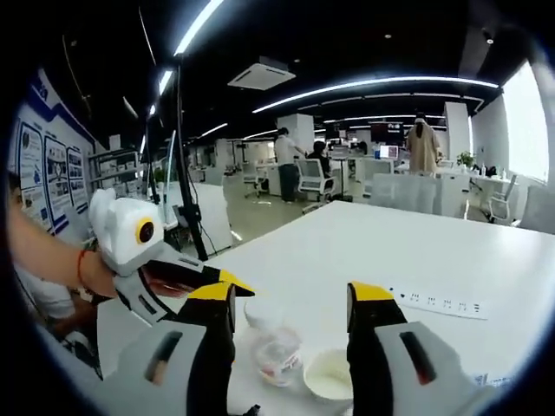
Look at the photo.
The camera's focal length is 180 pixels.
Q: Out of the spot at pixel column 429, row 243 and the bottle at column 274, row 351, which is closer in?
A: bottle at column 274, row 351
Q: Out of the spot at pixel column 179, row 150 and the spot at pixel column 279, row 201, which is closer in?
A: spot at pixel column 179, row 150
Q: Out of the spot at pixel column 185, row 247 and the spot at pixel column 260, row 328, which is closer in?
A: spot at pixel column 260, row 328
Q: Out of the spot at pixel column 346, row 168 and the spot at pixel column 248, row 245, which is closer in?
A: spot at pixel column 248, row 245
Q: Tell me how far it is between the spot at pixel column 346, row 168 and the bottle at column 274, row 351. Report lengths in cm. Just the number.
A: 399.0
